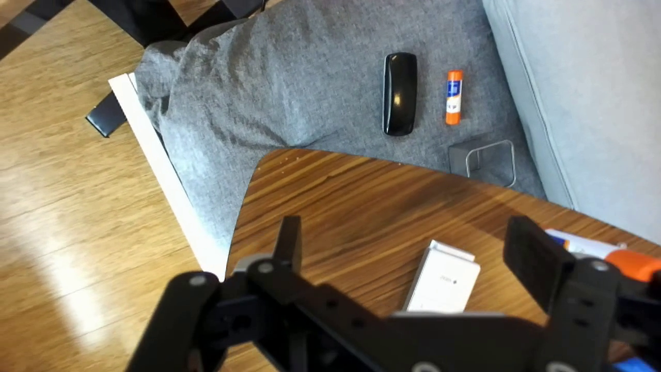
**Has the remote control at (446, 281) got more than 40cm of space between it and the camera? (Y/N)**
N

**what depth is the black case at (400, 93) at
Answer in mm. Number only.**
729

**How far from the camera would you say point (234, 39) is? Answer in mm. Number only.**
788

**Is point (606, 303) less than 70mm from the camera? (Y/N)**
N

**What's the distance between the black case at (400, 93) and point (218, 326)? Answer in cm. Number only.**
67.9

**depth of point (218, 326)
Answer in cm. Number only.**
10.9

